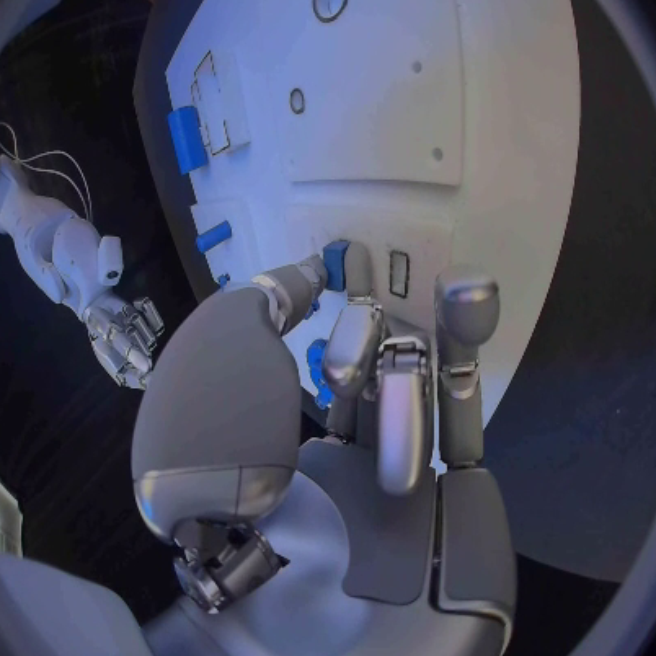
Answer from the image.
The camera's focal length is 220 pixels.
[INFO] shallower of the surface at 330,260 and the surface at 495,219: the surface at 495,219
